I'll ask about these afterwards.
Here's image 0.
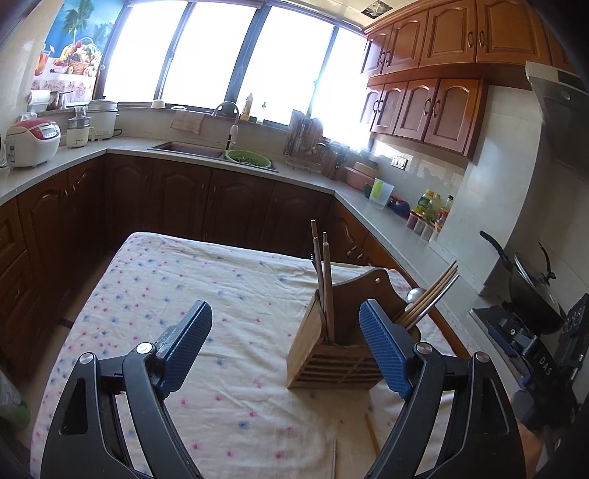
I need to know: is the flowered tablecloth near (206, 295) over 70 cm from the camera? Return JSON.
{"answer": false}
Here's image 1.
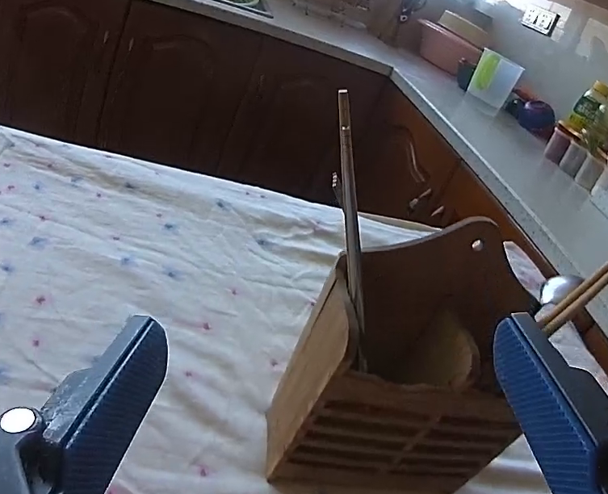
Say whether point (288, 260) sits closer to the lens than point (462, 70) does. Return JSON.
{"answer": true}
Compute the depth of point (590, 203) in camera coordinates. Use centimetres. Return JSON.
{"answer_cm": 94}
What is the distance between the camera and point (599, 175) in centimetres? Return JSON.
{"answer_cm": 98}
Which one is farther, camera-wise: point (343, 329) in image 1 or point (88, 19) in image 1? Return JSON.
{"answer": "point (88, 19) in image 1"}
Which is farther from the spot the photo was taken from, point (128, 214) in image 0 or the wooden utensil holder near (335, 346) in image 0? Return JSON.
{"answer": "point (128, 214) in image 0"}
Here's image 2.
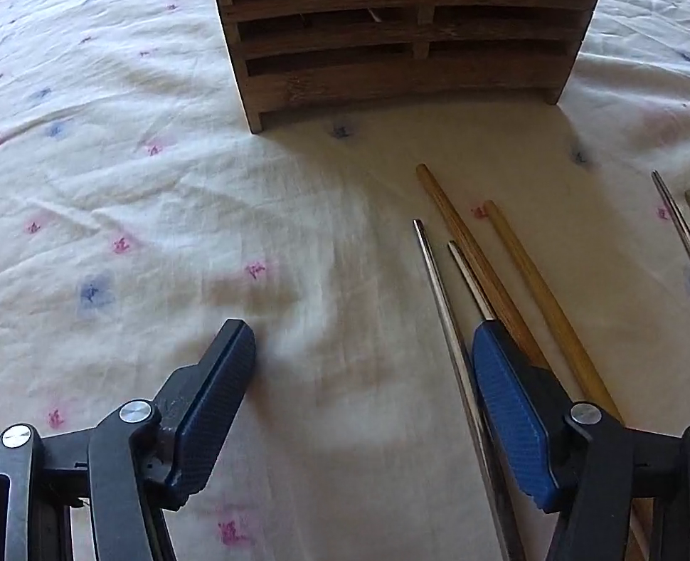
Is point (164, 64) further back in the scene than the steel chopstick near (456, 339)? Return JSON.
{"answer": true}
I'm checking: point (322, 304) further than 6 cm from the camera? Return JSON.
{"answer": true}
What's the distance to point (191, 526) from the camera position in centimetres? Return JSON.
{"answer_cm": 10}
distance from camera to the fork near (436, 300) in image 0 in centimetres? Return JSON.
{"answer_cm": 24}
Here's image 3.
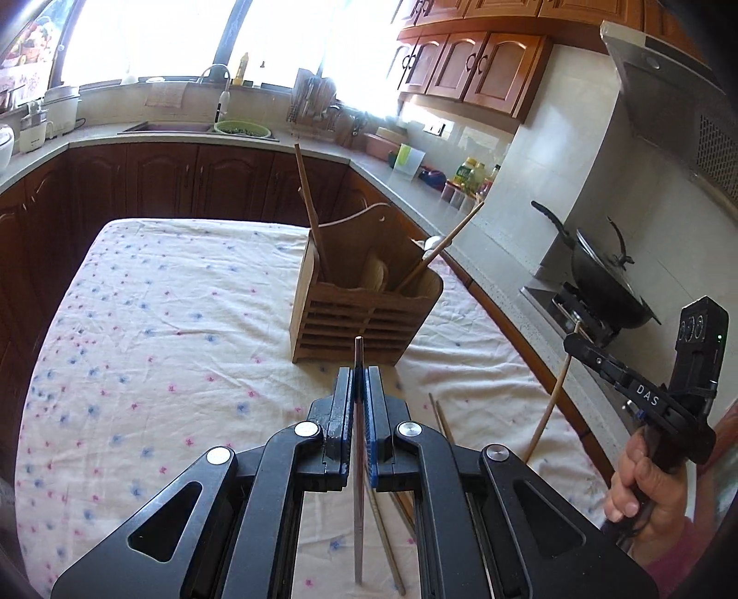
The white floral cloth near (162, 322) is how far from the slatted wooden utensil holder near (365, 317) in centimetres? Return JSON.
{"answer_cm": 25}
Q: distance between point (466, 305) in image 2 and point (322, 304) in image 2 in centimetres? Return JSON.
{"answer_cm": 4}
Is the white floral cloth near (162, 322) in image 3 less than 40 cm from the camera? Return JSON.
{"answer": true}
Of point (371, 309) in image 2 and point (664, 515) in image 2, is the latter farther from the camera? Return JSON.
{"answer": false}
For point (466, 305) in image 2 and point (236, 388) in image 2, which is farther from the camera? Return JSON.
{"answer": "point (466, 305) in image 2"}
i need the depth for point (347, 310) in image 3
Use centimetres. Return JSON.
{"answer_cm": 29}
